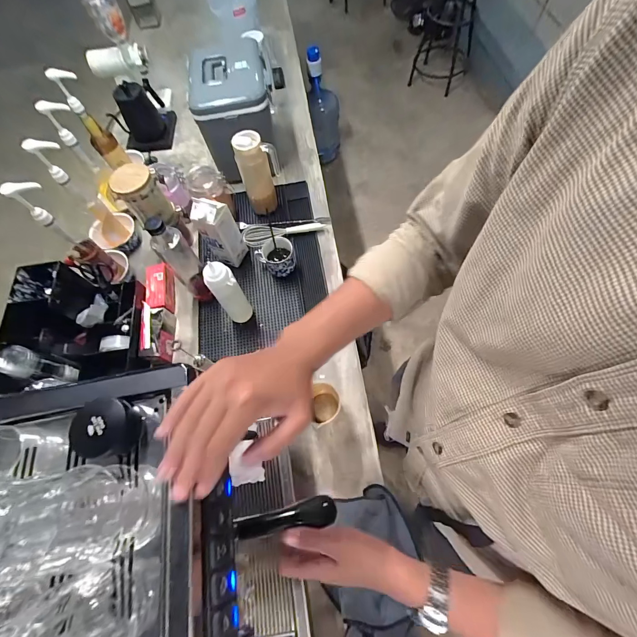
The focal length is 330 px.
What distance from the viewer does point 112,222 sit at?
100.5 centimetres

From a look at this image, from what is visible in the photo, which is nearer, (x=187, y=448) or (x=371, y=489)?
(x=187, y=448)

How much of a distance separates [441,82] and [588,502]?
2.799 meters

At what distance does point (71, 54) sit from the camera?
1087 mm

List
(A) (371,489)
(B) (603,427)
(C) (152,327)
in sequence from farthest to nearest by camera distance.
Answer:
(C) (152,327) > (A) (371,489) > (B) (603,427)

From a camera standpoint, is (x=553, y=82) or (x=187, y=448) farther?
(x=187, y=448)

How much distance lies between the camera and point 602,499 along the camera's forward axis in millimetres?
221

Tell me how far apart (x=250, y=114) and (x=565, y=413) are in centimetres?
99.7

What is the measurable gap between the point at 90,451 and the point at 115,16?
1.411 metres

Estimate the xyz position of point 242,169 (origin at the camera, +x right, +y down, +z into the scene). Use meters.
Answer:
(-0.211, -0.415, 0.907)

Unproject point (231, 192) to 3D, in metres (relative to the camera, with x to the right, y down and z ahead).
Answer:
(-0.286, -0.413, 1.068)

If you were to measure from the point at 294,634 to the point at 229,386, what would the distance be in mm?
482

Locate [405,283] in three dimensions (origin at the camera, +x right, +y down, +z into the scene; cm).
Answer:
(11.0, -4.4, 41.2)

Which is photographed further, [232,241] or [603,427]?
[232,241]

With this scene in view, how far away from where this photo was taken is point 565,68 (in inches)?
8.77

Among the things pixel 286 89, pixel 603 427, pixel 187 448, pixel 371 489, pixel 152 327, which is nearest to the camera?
pixel 603 427

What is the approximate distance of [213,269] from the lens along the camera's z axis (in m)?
0.710

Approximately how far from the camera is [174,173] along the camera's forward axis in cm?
96.7

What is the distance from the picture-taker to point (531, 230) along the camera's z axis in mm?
248

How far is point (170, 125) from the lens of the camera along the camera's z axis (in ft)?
4.108

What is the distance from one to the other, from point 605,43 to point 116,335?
0.952 metres

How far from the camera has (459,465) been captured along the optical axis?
33.0 centimetres

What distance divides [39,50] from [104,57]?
182 millimetres
